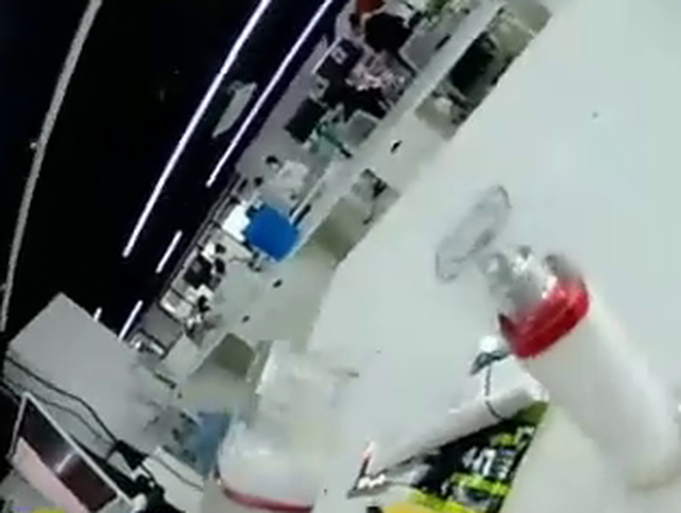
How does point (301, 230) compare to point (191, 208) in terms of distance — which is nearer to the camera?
point (301, 230)

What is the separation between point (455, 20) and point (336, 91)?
6.253 feet

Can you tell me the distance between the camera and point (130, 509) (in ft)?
1.78

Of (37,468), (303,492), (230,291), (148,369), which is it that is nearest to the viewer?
(303,492)

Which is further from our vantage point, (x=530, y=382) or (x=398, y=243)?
(x=398, y=243)

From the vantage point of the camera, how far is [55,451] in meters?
0.57

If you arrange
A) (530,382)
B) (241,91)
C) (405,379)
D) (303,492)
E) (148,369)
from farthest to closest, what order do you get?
(241,91) → (148,369) → (405,379) → (530,382) → (303,492)

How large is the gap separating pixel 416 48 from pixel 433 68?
836 mm

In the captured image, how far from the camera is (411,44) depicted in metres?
3.43

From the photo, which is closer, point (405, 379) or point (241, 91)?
point (405, 379)

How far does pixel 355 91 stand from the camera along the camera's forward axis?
4494 mm

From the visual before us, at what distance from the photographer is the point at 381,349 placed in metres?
0.62

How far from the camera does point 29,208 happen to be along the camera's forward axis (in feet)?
10.46

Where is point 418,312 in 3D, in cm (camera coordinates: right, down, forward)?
(10.4, 7.1, 59.3)

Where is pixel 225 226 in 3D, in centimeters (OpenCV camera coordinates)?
(-147.8, -40.7, 578.6)

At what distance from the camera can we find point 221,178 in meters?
5.89

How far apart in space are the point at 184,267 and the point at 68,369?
2186 millimetres

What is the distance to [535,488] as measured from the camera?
23.8 centimetres

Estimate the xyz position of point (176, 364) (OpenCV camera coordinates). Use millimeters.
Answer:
(-1422, 945, 3700)

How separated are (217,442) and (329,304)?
109.59 inches

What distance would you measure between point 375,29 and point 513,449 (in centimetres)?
422.2

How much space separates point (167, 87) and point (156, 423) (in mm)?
3338

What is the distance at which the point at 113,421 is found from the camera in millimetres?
3859
